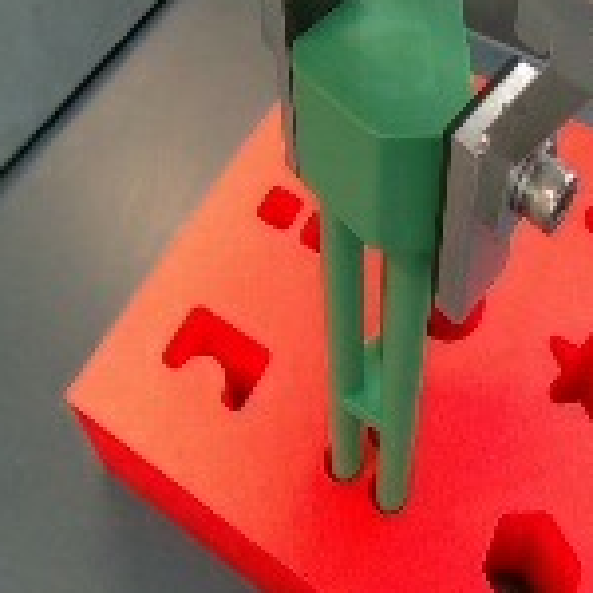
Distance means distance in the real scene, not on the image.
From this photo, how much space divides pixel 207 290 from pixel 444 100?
0.175 meters

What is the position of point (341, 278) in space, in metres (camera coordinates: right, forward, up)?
(0.013, 0.172, 0.004)

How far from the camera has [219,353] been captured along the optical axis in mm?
288

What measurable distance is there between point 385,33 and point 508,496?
14.8 cm

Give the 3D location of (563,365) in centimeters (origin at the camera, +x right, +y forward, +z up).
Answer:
(11.7, 26.1, -2.3)

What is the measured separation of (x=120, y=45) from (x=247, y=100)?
0.102m

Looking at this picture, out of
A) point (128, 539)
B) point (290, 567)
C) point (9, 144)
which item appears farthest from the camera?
point (9, 144)

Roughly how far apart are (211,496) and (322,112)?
0.140 m

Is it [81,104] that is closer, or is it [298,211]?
[298,211]

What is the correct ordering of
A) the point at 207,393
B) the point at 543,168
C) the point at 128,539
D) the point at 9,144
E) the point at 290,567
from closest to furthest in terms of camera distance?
the point at 543,168, the point at 290,567, the point at 207,393, the point at 128,539, the point at 9,144

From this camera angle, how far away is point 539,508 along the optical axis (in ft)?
0.724

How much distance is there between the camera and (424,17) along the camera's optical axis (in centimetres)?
13.4

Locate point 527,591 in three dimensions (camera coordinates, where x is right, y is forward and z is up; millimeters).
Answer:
(98, 250, -94)

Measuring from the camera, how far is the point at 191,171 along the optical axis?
0.383 m

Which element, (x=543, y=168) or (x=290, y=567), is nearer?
(x=543, y=168)

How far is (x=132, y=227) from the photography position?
365 mm

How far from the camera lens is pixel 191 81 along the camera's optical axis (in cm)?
42.3

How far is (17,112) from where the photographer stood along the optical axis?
39.8 centimetres

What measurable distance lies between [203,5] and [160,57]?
5.1 cm

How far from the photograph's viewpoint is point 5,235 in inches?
14.48

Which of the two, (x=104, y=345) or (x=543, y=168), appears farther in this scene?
(x=104, y=345)

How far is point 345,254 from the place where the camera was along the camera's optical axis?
0.164 meters

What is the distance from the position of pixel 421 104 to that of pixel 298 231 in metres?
0.173
